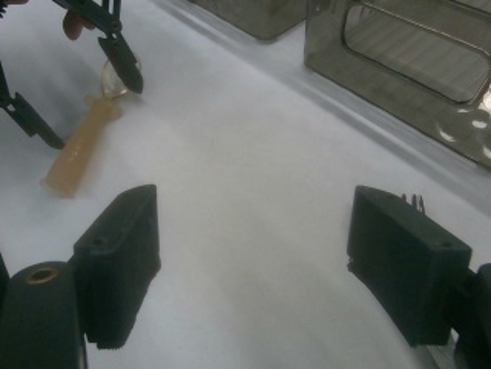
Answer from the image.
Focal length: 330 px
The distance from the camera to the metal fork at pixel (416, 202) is 7.1 inches.
